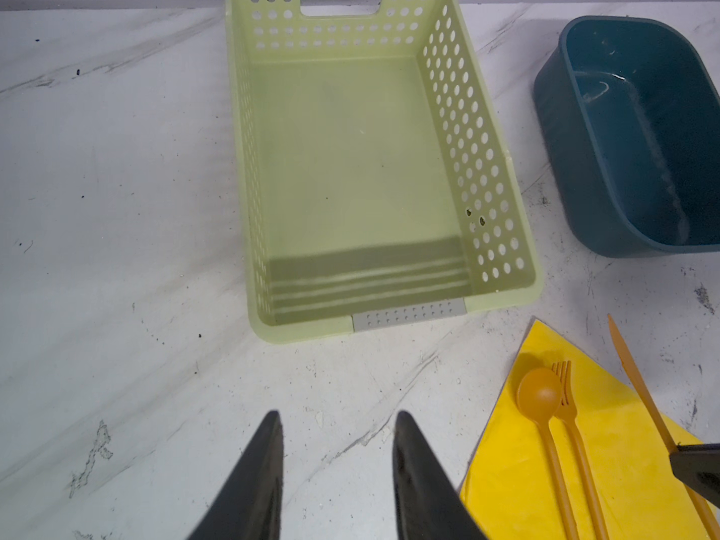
The lateral offset of the light green basket seen at (388,233) from the gripper fingertips is 0.049 metres to the right.
The forward distance from the fingertips along the tool axis to the light green basket seen at (388,233) is 0.232 metres.
